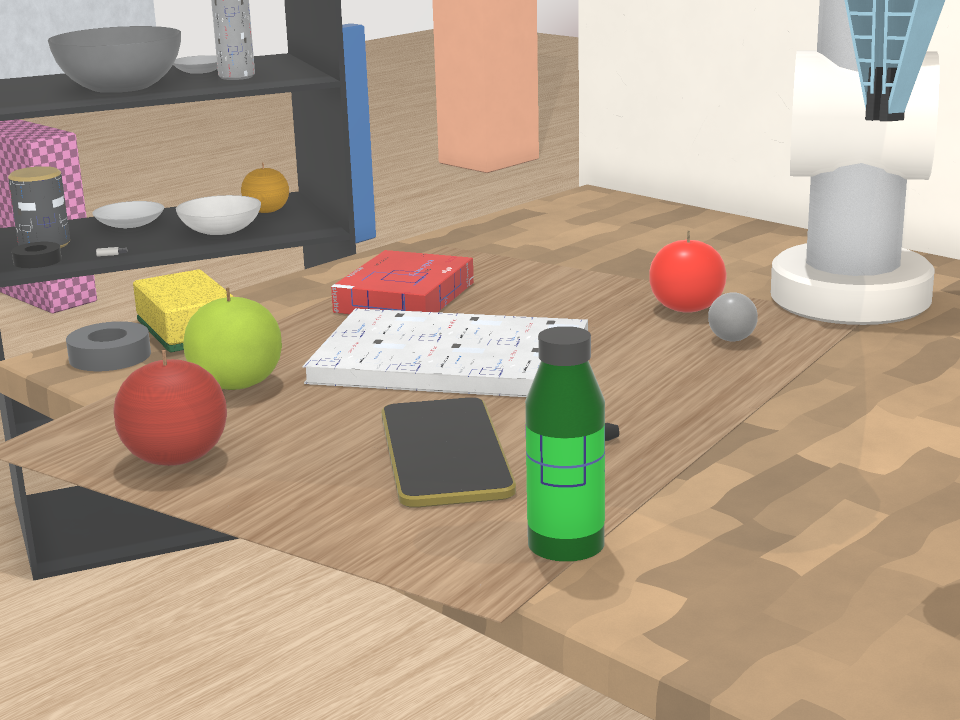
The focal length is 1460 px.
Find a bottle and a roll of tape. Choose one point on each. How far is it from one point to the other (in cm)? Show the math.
Bottle: pixel (565, 449), depth ≈ 83.1 cm
Roll of tape: pixel (108, 346), depth ≈ 116.9 cm
Difference in the image plane ≈ 35.2 cm
Depth difference = 116.9 - 83.1 = 33.8 cm
Total distance = sqrt(difference in the image plane^2 + depth difference^2) = sqrt(35.2^2 + 33.8^2) = 48.8 cm
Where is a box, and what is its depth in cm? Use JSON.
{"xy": [403, 283], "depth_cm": 127.6}
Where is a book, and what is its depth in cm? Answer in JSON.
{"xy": [433, 352], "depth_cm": 114.5}
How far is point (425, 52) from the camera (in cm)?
648.6
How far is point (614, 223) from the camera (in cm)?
153.0
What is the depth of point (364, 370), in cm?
111.4
